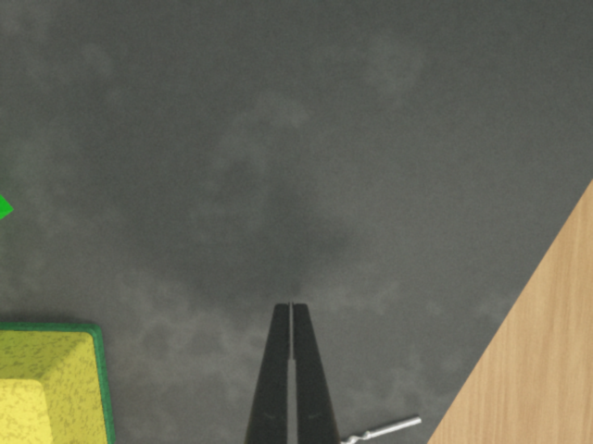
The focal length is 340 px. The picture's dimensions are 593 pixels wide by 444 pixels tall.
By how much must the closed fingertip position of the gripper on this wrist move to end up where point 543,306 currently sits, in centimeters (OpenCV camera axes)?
(11.6, 0.2, 1.4)

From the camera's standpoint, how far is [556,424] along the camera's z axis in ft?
0.56

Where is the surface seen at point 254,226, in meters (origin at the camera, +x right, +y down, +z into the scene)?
(-0.018, 0.002, 0.146)

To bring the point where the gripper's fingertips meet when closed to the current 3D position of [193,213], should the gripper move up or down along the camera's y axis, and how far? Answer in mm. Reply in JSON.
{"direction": "up", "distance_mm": 40}

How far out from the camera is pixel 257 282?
0.15 metres

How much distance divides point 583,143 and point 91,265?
214 millimetres

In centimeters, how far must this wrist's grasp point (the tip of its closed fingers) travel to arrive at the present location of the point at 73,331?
9.9

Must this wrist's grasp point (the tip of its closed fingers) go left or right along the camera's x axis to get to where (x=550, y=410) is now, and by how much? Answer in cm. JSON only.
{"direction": "right", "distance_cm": 12.9}

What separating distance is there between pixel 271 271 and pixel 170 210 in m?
0.05

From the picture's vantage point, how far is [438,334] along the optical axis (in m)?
0.16

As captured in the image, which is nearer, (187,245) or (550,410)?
(187,245)

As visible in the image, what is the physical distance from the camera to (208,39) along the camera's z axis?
0.13 metres

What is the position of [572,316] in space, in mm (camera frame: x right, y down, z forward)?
(128, 44, 157)

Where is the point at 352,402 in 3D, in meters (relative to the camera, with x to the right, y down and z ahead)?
(0.028, 0.090, 0.168)

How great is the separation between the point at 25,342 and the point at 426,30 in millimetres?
204

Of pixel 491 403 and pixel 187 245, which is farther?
pixel 491 403

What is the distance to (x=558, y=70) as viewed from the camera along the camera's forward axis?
0.430ft

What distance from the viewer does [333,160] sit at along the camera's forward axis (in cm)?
13.9

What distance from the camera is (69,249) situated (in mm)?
149

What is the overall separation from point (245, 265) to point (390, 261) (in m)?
0.06

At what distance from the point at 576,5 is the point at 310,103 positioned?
10.4cm

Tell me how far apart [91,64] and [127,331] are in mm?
116

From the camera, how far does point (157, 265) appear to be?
15.0cm

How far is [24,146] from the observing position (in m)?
0.14
